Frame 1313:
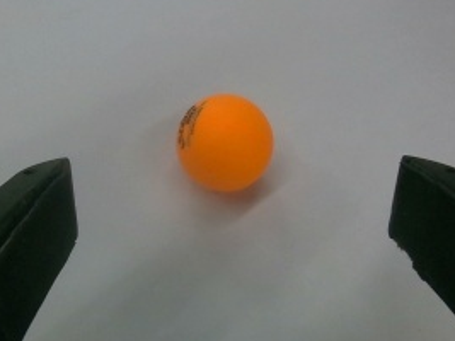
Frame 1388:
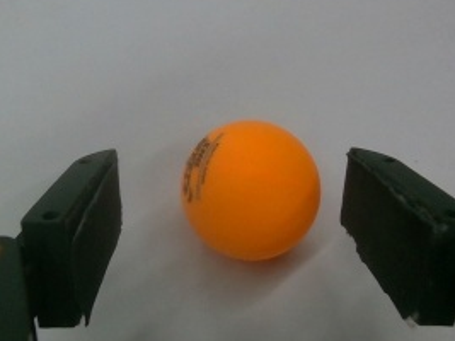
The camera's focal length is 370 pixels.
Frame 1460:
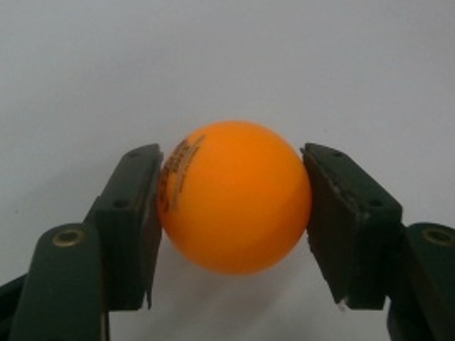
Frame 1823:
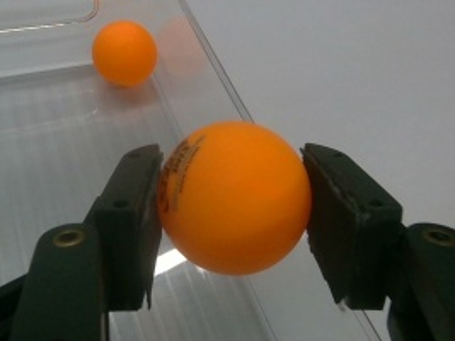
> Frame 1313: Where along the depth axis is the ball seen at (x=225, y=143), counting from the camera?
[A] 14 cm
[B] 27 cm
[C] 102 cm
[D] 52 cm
A
